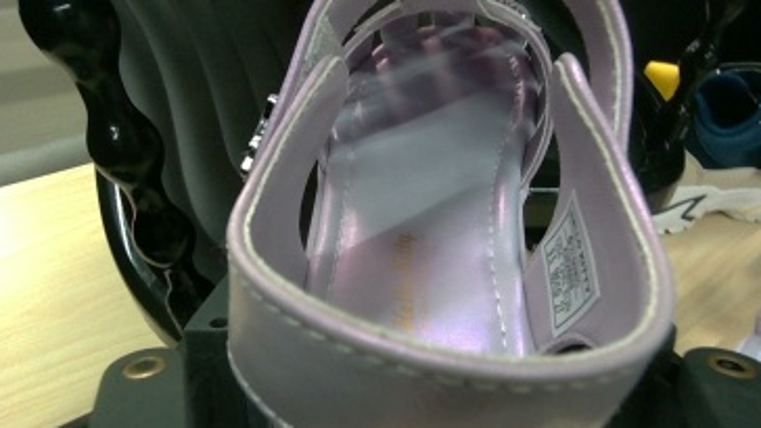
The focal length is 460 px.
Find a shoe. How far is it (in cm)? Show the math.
Location: (745, 174)
Opposite edges: (731, 65), (731, 216)
Apparent size = 216 − 65 = 151 px
Real size ≈ 10.8 cm
Distance from the camera = focal length × real size ÷ apparent size = 460 × 10.8 ÷ 151 = 32.9 cm
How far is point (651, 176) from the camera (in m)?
0.227
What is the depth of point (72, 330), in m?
0.282
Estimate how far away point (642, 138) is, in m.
0.243
